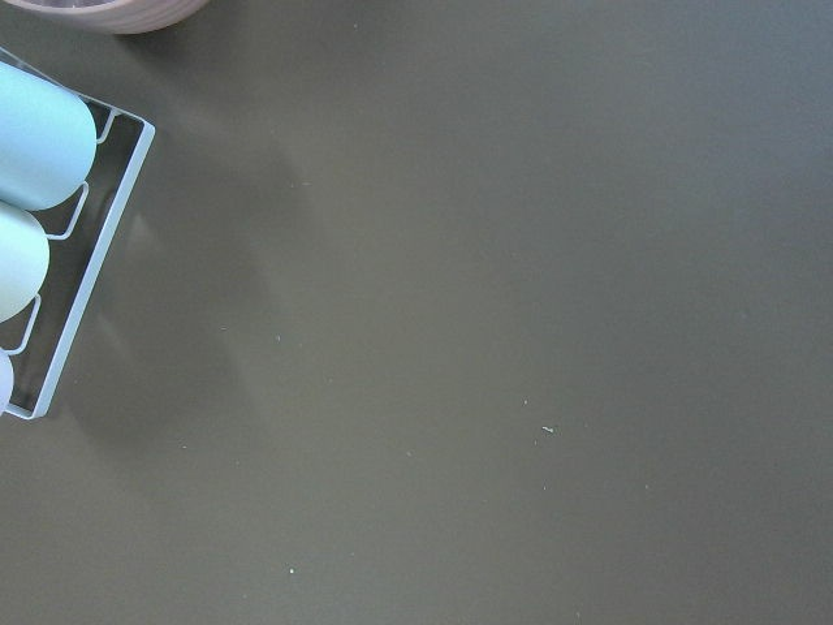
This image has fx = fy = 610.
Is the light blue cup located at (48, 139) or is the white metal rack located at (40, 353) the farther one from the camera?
The white metal rack
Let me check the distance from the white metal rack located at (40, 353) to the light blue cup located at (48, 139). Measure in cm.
17.5 cm
